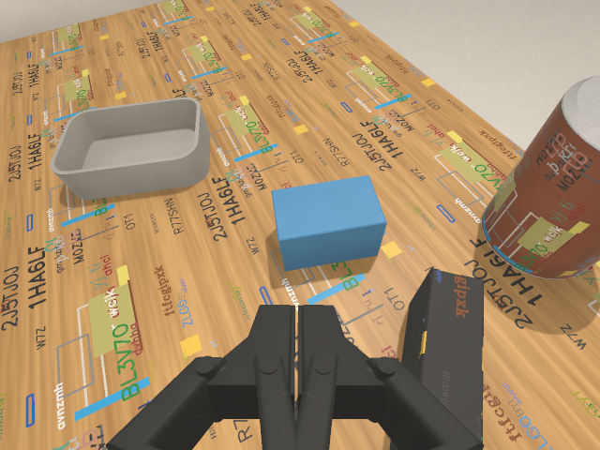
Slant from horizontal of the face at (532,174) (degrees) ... 90
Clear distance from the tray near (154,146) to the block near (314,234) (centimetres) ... 8.8
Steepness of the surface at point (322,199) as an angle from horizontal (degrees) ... 0
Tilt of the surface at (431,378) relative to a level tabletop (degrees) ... 0
